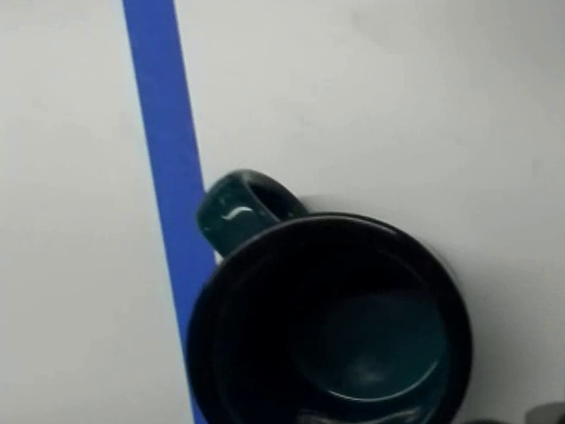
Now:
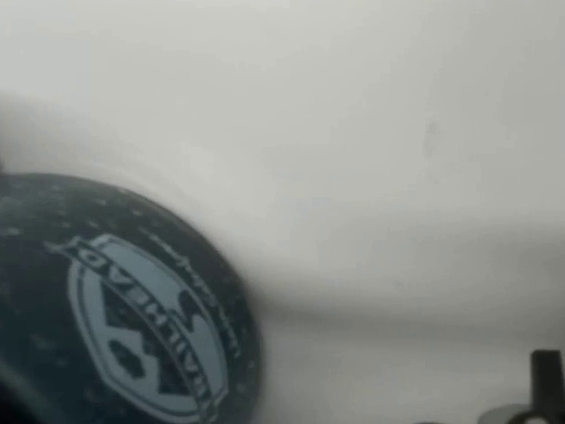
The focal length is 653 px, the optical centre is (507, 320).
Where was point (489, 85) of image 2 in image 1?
[562, 136]
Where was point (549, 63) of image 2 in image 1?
out of view
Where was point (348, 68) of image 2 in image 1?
[491, 145]
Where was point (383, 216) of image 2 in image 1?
[521, 216]
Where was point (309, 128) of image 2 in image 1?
[476, 179]
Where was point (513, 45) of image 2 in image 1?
out of view
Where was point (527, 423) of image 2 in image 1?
on the gripper
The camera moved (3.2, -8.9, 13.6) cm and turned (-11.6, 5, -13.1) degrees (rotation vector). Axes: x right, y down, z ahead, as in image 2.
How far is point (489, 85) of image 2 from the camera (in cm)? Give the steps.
In image 1: (562, 136)
Lens distortion: small
Corrected for the turn = (562, 136) rotated by (11.6, -5, 13.1) degrees = (566, -2)
Shift in y = -2 - 85 = -87 px
Pixels from centre = -2 - 320 = -322 px
Depth = (focal length * move down - pixels from centre * move ahead) / shift = (653 * (-8.9) - (-322) * 13.6) / (-87) = (-5811.7 - (-4379.2)) / (-87) = -1432.5 / (-87) = 16.5 cm
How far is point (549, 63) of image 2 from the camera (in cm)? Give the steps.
In image 1: out of view, so can't triangulate
Depth by eye: about 16.7 cm
